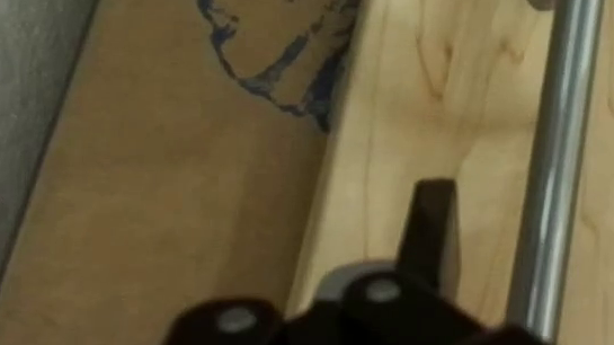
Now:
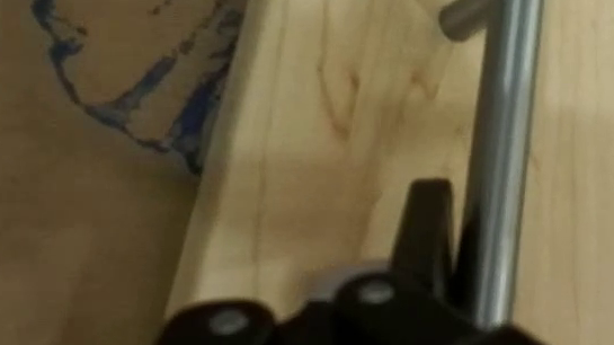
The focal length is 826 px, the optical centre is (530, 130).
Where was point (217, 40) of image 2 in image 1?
[341, 20]
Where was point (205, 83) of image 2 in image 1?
[332, 57]
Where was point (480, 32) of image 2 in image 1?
[552, 5]
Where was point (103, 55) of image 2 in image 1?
[251, 38]
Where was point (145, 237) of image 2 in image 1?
[285, 183]
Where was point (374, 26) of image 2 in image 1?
[466, 2]
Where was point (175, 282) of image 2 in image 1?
[307, 219]
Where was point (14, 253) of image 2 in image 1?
[189, 195]
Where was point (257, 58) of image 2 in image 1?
[365, 35]
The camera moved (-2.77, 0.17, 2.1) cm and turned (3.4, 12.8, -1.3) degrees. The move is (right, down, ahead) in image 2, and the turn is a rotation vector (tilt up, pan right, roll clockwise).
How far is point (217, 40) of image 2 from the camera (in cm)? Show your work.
In image 1: (341, 20)
Lens distortion: small
With the camera's turn undone = (341, 20) rotated by (-3.4, -12.8, 1.3) degrees = (137, 56)
Disparity in x = 137 - 217 = -80 px
Pixels from centre = 137 - 530 = -393 px
Depth = (focal length × move right - pixels from centre × move ahead) / disparity = (826 × (-2.77) - (-393) × 2.1) / (-80) = (-2288.02 - (-825.3)) / (-80) = -1462.72 / (-80) = 18.3 cm
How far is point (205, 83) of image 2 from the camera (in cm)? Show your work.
In image 1: (332, 57)
Lens distortion: small
With the camera's turn undone = (332, 57) rotated by (-3.4, -12.8, 1.3) degrees = (125, 95)
Disparity in x = 125 - 205 = -80 px
Pixels from centre = 125 - 530 = -405 px
Depth = (focal length × move right - pixels from centre × move ahead) / disparity = (826 × (-2.77) - (-405) × 2.1) / (-80) = (-2288.02 - (-850.5)) / (-80) = -1437.52 / (-80) = 18.0 cm
